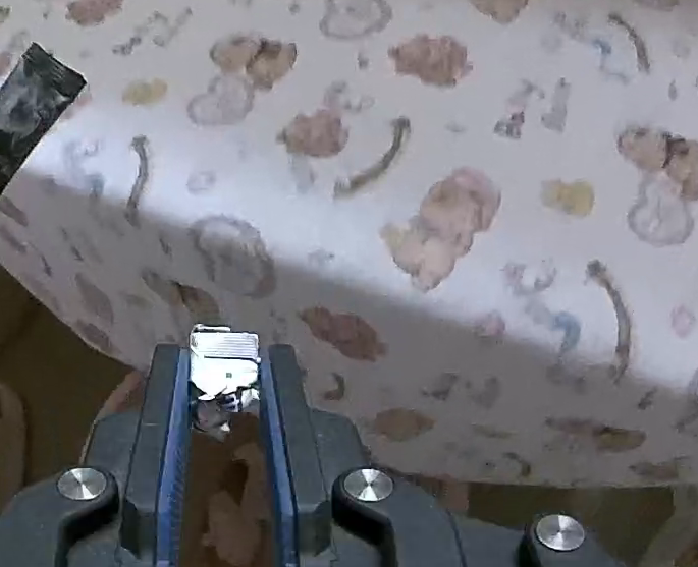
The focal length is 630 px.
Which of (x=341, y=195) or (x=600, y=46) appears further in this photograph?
(x=600, y=46)

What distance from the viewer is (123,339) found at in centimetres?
34.4

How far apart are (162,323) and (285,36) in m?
0.145

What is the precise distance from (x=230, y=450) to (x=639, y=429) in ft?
1.445

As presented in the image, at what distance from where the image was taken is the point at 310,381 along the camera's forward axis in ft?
0.886

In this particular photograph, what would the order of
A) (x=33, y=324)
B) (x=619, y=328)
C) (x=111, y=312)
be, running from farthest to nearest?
1. (x=33, y=324)
2. (x=111, y=312)
3. (x=619, y=328)

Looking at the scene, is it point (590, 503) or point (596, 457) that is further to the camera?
point (590, 503)

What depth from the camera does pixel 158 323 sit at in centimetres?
29.0

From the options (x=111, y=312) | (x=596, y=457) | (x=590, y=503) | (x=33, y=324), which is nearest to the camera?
(x=596, y=457)

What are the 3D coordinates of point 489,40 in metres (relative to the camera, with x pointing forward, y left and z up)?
(0.243, -0.062, 0.098)

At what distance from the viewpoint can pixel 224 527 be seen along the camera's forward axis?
1.768 feet

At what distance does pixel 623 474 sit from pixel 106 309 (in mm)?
267

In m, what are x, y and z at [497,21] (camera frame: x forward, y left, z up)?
(0.249, -0.068, 0.109)

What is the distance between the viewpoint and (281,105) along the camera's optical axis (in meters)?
0.230

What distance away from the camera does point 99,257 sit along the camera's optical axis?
0.255 meters

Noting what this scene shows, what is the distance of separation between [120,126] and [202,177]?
4.7cm

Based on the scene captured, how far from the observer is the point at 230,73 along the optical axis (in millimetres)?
241

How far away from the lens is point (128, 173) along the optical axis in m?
0.217

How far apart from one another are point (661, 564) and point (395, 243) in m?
0.292

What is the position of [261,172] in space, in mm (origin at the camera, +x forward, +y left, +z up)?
(215, 30, 39)

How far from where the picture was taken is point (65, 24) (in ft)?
0.877

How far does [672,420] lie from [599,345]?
4.0 cm

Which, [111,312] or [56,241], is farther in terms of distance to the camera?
[111,312]
